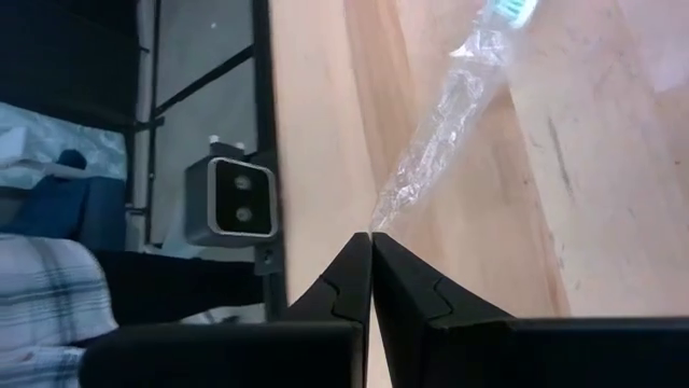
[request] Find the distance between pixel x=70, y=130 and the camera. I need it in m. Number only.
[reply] 1.8
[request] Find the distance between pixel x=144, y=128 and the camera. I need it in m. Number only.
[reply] 2.1
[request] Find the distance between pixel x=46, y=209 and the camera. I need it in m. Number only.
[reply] 1.1
